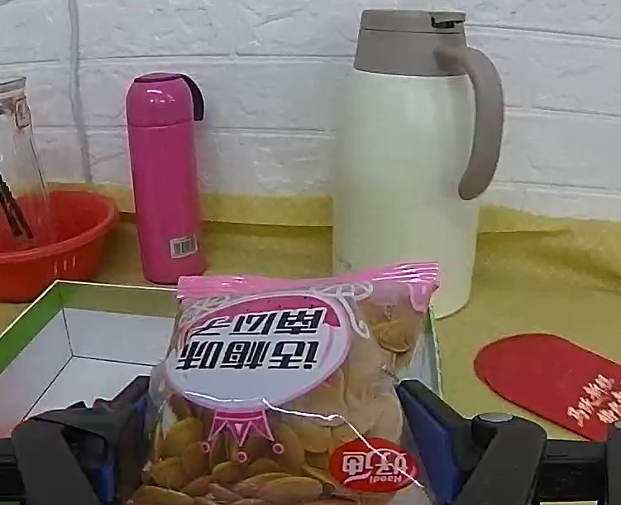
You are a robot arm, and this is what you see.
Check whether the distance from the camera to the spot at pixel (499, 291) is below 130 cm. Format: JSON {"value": true}
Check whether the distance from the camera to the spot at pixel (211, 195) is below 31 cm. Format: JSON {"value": false}
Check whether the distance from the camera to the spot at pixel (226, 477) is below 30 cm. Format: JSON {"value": true}
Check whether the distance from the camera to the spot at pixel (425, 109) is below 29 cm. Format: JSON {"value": false}
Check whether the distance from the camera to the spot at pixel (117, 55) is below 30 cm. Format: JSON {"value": false}
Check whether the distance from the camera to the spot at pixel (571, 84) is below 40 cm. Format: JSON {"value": false}
